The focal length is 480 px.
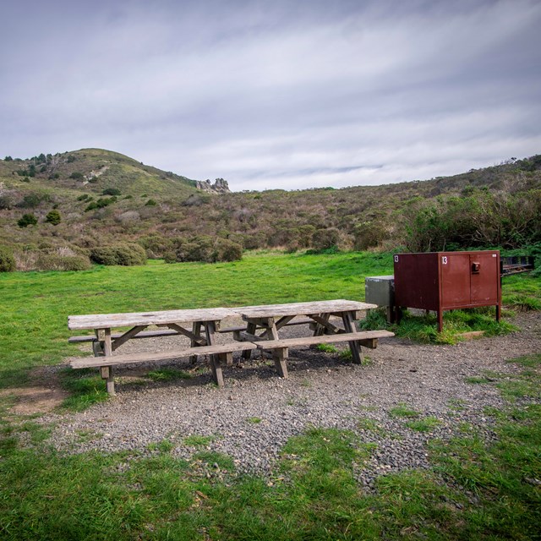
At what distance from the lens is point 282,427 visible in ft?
13.4

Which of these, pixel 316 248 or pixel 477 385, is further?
pixel 316 248

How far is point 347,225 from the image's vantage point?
3014cm

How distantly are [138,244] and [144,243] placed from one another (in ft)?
8.99

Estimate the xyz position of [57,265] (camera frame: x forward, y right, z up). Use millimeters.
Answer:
(21828, -9724, 251)

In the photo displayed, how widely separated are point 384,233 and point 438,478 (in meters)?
18.9

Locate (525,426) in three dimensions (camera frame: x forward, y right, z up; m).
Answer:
(3.88, 2.07, -1.27)

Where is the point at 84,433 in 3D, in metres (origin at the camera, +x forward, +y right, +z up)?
(4.09, -1.60, -1.40)

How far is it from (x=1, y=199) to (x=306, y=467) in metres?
52.3

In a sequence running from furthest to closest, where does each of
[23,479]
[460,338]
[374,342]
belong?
[460,338] > [374,342] > [23,479]

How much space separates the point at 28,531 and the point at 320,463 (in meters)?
1.84

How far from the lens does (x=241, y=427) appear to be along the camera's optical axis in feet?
13.6

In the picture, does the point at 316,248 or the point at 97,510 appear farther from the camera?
the point at 316,248

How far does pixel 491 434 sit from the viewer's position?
3766mm

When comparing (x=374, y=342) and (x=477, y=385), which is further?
(x=374, y=342)

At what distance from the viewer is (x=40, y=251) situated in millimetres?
23578

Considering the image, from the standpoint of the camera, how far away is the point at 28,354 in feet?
23.9

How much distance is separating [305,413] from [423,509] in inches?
69.0

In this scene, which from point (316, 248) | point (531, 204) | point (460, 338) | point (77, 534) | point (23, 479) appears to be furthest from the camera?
point (316, 248)

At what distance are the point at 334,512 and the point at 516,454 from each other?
150 cm

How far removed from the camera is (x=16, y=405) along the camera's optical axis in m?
4.95

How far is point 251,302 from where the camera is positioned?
1160 cm

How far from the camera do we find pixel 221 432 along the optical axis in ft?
13.3
